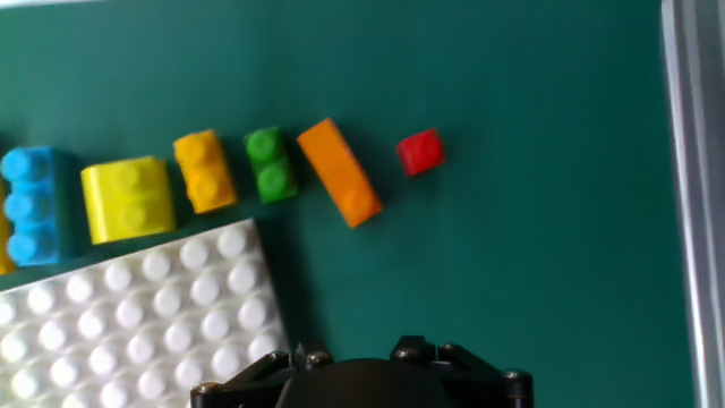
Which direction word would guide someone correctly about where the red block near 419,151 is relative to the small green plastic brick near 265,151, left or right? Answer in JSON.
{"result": "right"}
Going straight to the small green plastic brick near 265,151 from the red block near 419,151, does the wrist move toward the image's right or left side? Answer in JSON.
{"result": "left"}
